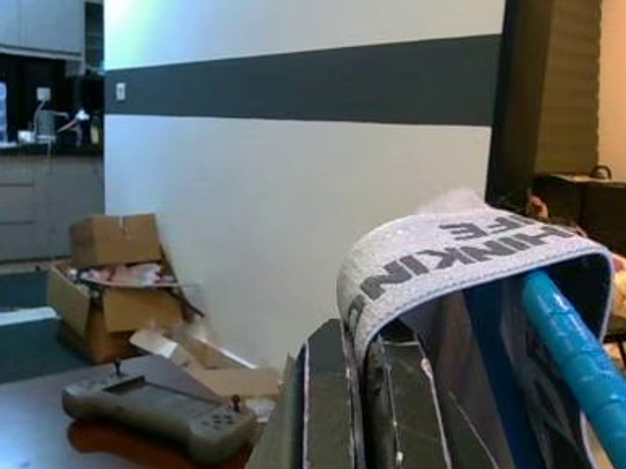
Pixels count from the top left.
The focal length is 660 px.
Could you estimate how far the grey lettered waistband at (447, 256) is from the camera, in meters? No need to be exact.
0.10 m
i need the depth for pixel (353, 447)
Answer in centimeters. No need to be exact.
7 cm
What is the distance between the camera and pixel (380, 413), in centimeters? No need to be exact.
8 cm
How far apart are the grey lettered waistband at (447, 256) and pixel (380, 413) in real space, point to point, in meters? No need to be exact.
0.04 m
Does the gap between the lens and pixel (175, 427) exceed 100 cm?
no
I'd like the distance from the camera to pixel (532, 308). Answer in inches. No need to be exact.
4 in
